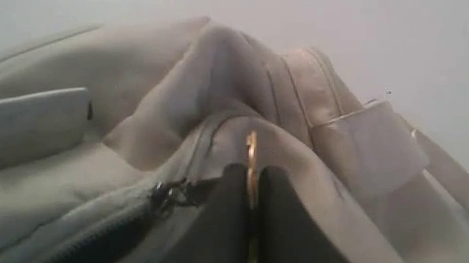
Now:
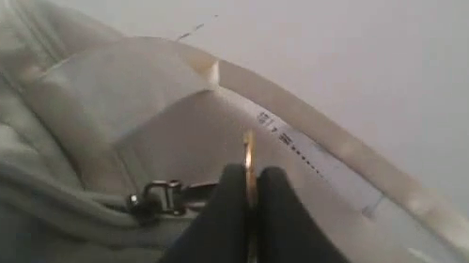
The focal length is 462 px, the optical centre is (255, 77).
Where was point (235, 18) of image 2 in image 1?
[421, 97]
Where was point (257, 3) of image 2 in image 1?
[445, 85]
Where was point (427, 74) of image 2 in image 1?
out of view
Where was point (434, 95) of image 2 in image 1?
out of view
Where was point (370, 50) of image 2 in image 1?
out of view
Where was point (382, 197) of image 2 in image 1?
out of view
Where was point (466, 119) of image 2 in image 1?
out of view
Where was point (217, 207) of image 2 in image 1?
on the gripper
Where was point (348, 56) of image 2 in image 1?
out of view
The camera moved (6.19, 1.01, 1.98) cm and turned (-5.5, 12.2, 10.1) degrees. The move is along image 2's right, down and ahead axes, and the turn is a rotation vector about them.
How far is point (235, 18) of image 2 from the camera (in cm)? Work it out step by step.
Match in image 1: (421, 97)
Lens distortion: small
With the camera's turn undone = (421, 97) rotated by (5.5, -12.2, -10.1) degrees = (314, 33)
Disparity in x = 314 − 235 = 79 px
Pixels from centre = 314 − 255 = 59 px
Depth = (focal length × move right − pixels from centre × move ahead) ÷ disparity = (462 × 6.19 − 59 × 1.98) ÷ 79 = (2859.78 − 116.82) ÷ 79 = 2742.96 ÷ 79 = 34.7 cm
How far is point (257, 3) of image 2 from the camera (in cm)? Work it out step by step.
Match in image 1: (445, 85)
Lens distortion: small
With the camera's turn undone = (445, 85) rotated by (5.5, -12.2, -10.1) degrees = (334, 18)
Disparity in x = 334 − 257 = 77 px
Pixels from centre = 334 − 255 = 79 px
Depth = (focal length × move right − pixels from centre × move ahead) ÷ disparity = (462 × 6.19 − 79 × 1.98) ÷ 77 = (2859.78 − 156.42) ÷ 77 = 2703.36 ÷ 77 = 35.1 cm
